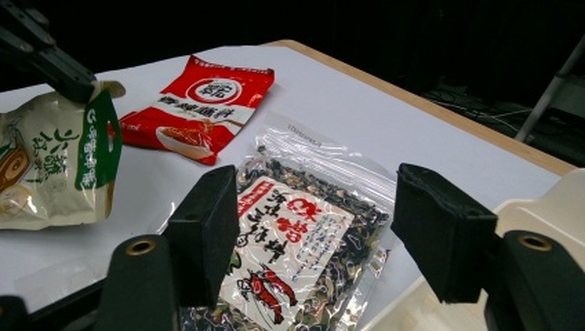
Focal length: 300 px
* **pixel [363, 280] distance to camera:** 0.221 meters.
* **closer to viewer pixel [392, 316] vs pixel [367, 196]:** Pixel [392, 316].
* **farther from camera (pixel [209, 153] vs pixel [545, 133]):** Pixel [545, 133].
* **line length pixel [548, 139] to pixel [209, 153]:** 1.964 meters.
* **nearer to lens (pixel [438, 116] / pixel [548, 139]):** Pixel [438, 116].
